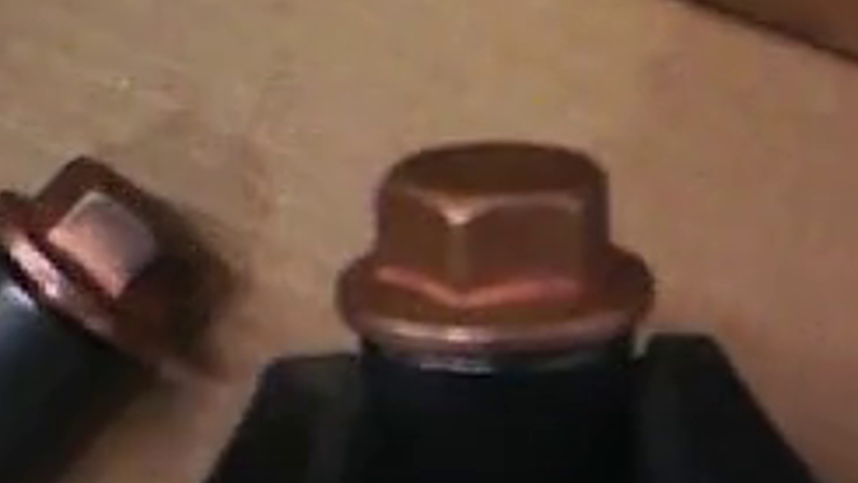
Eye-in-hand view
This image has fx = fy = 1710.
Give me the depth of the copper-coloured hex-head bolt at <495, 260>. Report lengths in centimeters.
10.1 cm
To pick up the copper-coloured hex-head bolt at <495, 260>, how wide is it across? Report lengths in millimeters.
15 mm
